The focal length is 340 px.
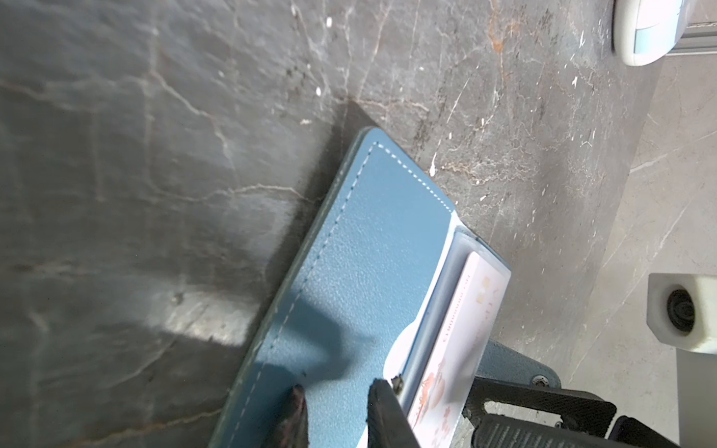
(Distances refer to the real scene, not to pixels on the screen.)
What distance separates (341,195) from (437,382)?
0.333 feet

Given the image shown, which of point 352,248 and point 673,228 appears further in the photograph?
point 673,228

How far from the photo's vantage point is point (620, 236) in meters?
0.667

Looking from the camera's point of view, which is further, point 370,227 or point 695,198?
point 695,198

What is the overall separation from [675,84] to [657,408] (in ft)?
1.751

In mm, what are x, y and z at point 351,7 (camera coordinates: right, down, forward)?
(-2, -49, 82)

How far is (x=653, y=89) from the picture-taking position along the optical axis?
619 mm

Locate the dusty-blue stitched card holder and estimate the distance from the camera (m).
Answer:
(359, 250), 0.094 m

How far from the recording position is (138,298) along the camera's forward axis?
0.200 feet

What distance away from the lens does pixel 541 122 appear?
20.8cm

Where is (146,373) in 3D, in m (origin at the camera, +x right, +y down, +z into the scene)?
(-0.042, 0.027, 0.066)

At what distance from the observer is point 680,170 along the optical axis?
2.087ft

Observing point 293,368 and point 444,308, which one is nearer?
point 293,368

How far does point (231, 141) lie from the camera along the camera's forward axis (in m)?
0.067

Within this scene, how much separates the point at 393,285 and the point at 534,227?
0.595 ft

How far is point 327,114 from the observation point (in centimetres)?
8.4

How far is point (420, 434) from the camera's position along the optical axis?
14.8 centimetres

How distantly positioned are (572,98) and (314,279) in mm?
244
